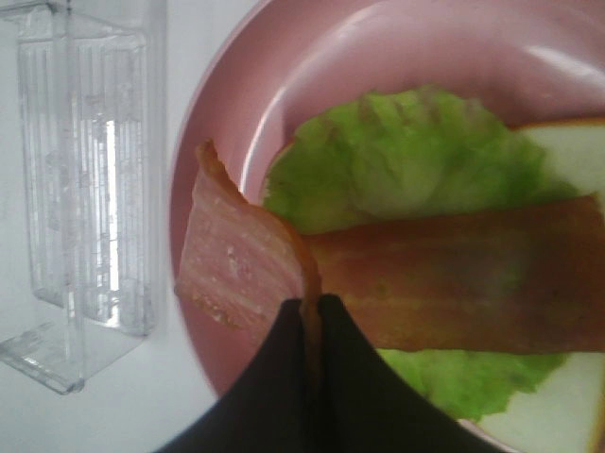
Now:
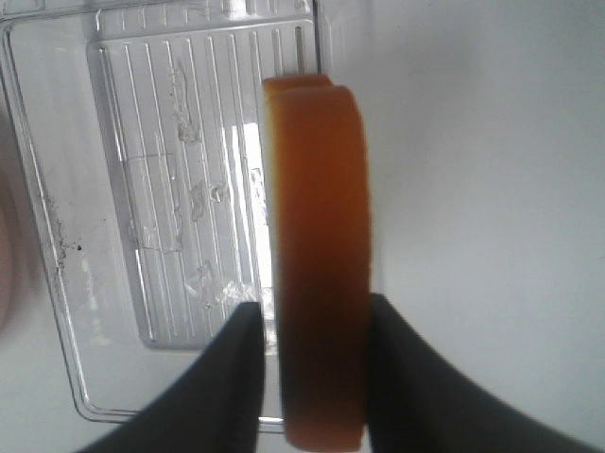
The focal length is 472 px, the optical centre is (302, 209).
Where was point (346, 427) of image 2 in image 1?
moved
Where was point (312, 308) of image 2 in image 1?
moved
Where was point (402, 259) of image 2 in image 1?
out of view
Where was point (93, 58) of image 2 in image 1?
out of view
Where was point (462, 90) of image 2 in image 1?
out of view
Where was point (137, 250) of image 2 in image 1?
out of view
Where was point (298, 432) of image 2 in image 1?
moved
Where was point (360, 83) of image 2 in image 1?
out of view
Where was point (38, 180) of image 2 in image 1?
out of view
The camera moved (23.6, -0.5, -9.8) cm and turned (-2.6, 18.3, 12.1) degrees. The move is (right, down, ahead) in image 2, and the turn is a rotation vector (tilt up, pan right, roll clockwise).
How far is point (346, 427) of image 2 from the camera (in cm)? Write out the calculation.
Match in image 1: it moved, so can't triangulate
Depth by eye ≈ 10.5 cm
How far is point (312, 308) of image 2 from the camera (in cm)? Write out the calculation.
Match in image 1: it moved, so can't triangulate
Depth by eye ≈ 9.7 cm
